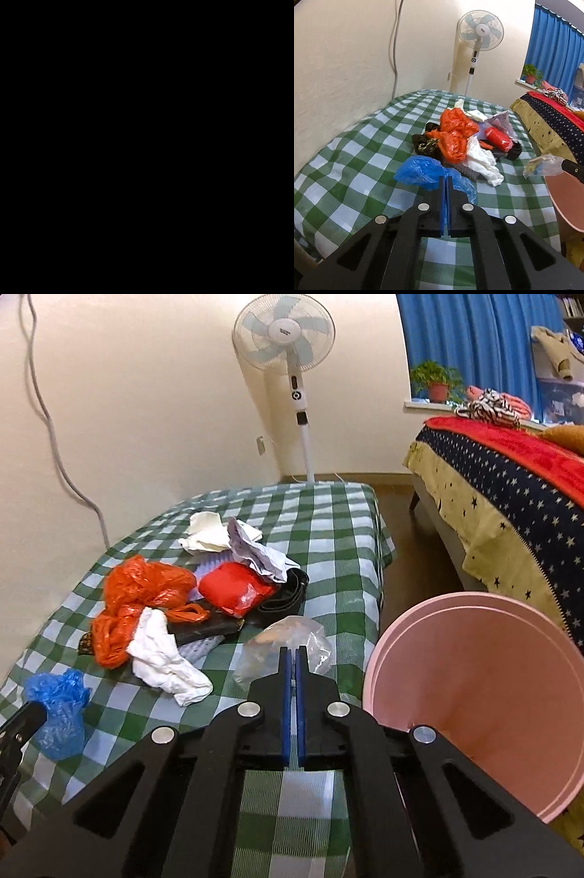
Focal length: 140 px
Question: Is the distance from the camera to the point at column 359, row 222 greater than the distance to the point at column 509, row 134?
Answer: No

Question: Of the two, the point at column 395, row 54 and the green-checked cloth at pixel column 356, row 178, which one is farther back?
Answer: The point at column 395, row 54

Question: how far away is the crumpled blue plastic bag at pixel column 424, row 174 from the camera in this shot
(Unit: inches)
Answer: 5.6 in

Question: Of the point at column 375, row 86 and the point at column 535, row 94, which sits deeper in the scene?
Answer: The point at column 535, row 94

